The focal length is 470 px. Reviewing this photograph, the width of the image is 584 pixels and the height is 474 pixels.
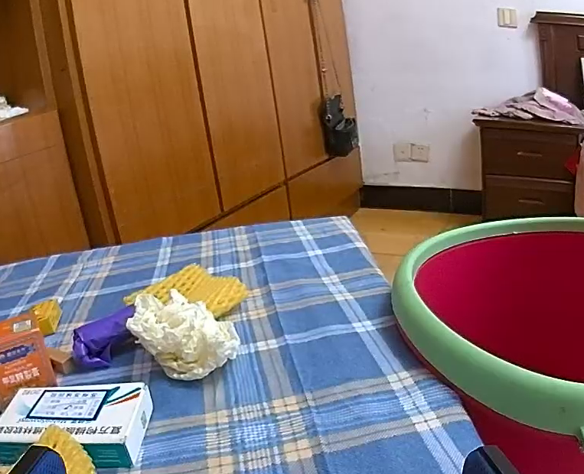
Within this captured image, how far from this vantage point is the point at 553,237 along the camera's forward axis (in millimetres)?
384

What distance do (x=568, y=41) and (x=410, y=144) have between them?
940mm

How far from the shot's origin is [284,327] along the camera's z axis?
327 millimetres

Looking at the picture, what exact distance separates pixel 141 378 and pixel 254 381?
76mm

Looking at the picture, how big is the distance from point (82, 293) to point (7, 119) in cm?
68.8

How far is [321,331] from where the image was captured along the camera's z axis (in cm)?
31.6

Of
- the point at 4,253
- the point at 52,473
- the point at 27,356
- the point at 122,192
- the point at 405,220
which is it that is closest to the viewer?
the point at 52,473

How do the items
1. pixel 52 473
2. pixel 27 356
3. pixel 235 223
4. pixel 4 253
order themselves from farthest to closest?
pixel 235 223 → pixel 4 253 → pixel 27 356 → pixel 52 473

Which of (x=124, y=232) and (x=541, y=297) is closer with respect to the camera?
(x=541, y=297)

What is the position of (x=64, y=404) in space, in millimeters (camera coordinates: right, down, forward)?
(-127, 90, 231)

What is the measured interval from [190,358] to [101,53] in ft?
2.984

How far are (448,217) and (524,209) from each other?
49.8 cm

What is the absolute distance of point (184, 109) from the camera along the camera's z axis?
1203 millimetres

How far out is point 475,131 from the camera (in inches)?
81.95

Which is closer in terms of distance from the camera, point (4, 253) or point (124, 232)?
point (4, 253)

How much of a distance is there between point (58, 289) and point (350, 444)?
14.11 inches

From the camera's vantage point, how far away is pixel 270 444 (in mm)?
217

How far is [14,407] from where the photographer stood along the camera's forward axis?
0.229 meters

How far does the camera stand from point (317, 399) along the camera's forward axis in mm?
247

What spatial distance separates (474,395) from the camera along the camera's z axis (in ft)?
0.747

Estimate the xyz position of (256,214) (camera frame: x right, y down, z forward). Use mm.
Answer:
(-114, -74, 1544)

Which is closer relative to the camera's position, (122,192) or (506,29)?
(122,192)

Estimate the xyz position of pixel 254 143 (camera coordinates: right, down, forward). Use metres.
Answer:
(-0.118, -0.305, 1.510)
